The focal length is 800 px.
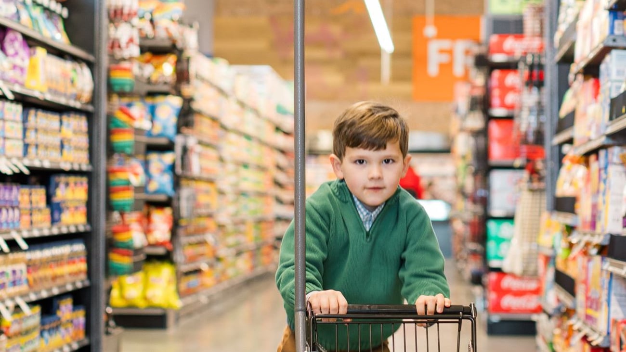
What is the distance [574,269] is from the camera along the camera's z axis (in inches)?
159

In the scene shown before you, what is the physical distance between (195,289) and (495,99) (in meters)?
3.50

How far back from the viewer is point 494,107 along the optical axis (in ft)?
23.2

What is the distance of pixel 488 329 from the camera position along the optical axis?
6844 millimetres

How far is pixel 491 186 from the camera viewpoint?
7.08 metres

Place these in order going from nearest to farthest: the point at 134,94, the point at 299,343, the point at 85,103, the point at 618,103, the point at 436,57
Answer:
the point at 299,343
the point at 618,103
the point at 85,103
the point at 134,94
the point at 436,57

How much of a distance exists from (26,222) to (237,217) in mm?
6168

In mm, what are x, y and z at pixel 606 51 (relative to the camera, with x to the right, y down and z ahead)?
(1241, -528, 3396)

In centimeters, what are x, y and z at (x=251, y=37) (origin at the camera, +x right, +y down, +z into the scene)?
(-109, -247, 1431)

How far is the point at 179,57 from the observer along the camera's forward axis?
23.7 ft

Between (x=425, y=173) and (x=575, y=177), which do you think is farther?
(x=425, y=173)

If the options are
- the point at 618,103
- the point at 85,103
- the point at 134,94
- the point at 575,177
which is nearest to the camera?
the point at 618,103

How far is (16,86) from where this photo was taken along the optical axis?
4234 mm

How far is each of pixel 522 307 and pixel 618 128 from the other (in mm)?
4205

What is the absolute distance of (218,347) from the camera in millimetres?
6051

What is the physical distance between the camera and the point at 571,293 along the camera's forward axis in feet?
13.2

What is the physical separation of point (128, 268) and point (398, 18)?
10.3 metres

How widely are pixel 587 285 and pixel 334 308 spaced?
2192 mm

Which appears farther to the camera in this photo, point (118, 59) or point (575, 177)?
point (118, 59)

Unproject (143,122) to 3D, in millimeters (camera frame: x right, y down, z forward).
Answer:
(-1433, -455, 6801)

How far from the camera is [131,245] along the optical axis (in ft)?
18.1

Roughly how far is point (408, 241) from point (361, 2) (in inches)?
455

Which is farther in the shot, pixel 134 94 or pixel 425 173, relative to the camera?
pixel 425 173
